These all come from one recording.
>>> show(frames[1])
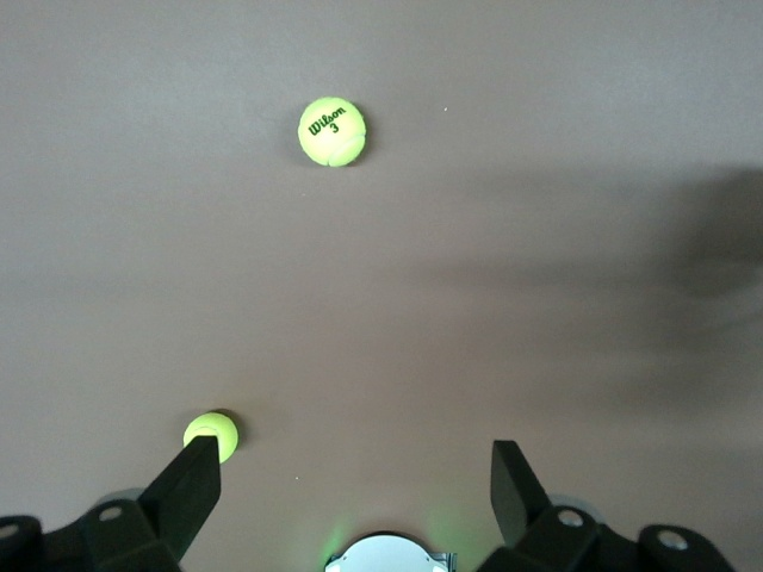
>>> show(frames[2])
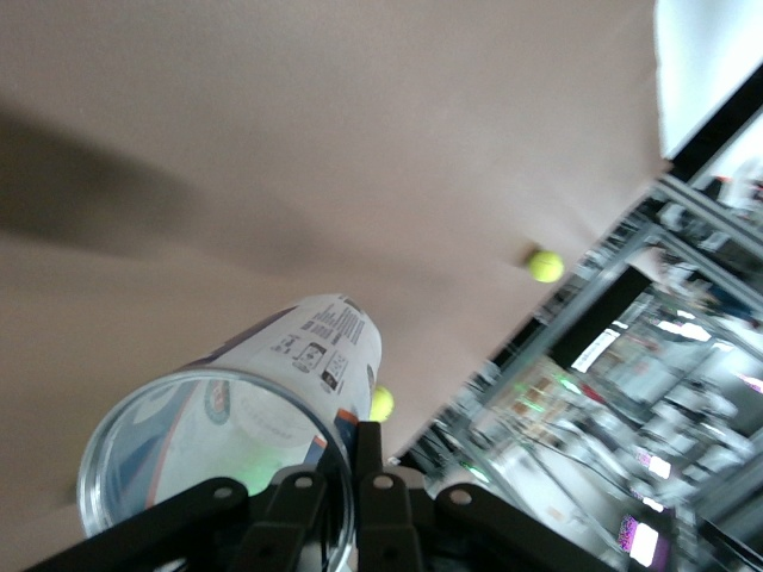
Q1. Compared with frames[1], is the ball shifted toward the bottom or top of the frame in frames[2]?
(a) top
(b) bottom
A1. b

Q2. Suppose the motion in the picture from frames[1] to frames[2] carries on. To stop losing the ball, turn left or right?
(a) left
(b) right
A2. b

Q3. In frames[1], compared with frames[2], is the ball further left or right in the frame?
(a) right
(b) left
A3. b

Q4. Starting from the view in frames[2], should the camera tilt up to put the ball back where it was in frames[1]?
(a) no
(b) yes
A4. a

